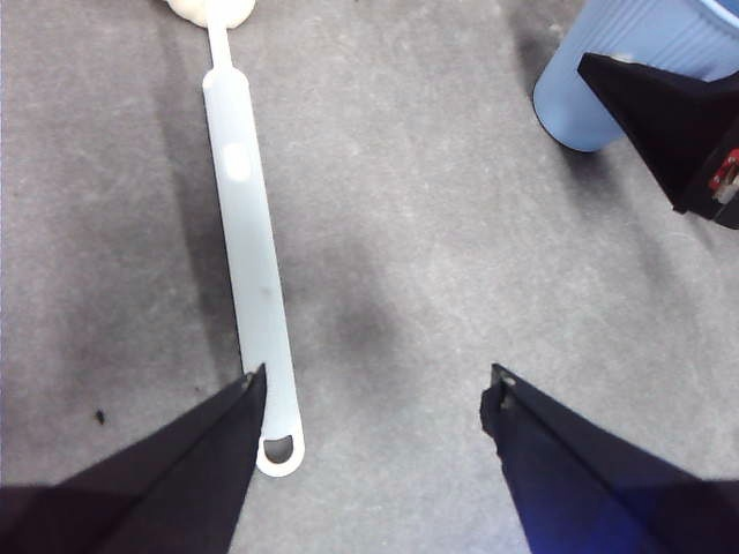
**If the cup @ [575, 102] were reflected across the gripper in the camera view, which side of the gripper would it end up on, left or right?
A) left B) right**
A)

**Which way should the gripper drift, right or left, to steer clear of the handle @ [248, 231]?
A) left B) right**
B)

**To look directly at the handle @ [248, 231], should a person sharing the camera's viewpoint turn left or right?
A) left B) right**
A)

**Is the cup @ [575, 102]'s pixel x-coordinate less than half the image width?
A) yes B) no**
B)

